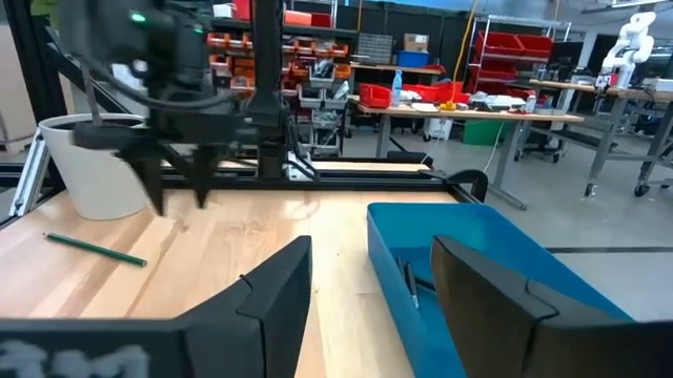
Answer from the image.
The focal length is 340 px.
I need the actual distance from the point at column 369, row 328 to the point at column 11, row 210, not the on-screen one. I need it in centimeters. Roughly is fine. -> 54 cm
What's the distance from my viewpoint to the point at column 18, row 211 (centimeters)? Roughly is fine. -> 49 cm
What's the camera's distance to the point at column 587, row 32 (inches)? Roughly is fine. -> 185 in
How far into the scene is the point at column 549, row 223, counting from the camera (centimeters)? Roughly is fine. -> 260 cm
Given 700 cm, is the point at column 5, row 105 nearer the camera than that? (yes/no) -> yes
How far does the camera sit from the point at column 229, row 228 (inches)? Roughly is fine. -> 20 in
